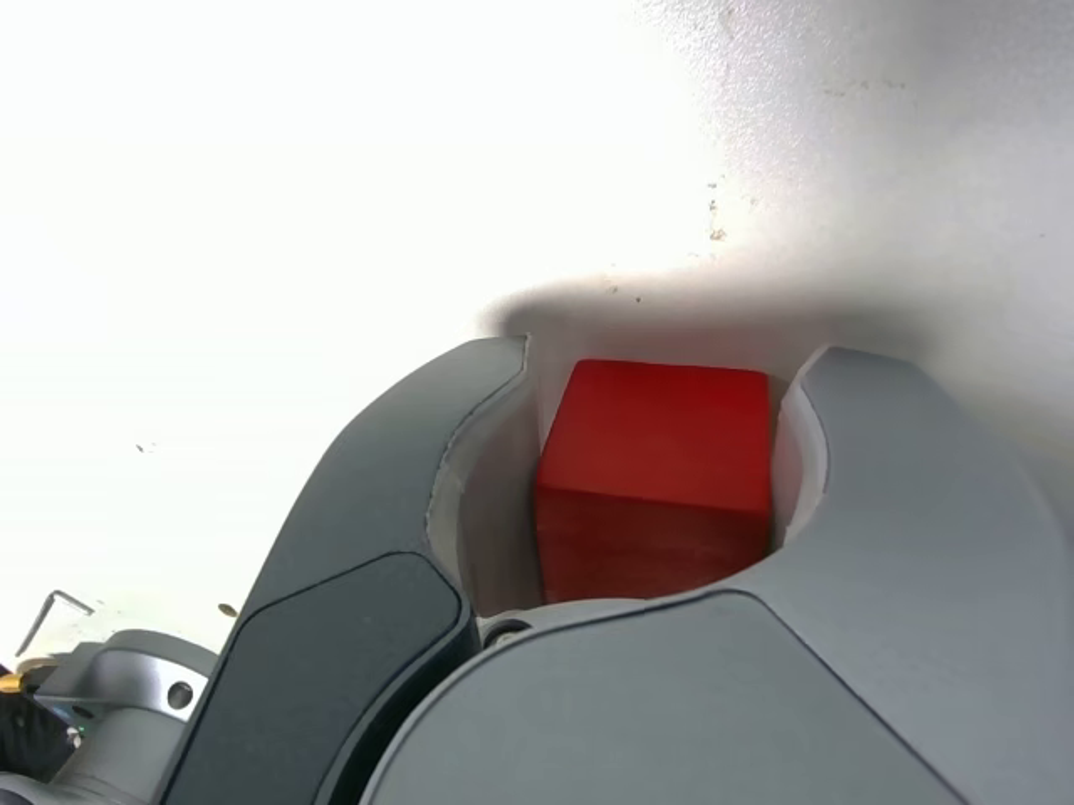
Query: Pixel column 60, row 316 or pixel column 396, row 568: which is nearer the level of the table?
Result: Pixel column 60, row 316
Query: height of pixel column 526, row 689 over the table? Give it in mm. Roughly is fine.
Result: About 90 millimetres
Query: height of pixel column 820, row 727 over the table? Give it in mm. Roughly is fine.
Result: About 88 millimetres
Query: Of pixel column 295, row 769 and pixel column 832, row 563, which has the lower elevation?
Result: Pixel column 832, row 563
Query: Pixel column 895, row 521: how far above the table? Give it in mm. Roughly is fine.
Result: About 63 millimetres
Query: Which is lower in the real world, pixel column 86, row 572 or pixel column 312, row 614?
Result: Pixel column 86, row 572
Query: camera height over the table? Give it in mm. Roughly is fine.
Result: About 118 millimetres
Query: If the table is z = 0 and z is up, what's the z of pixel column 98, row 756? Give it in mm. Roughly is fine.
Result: About 47 millimetres
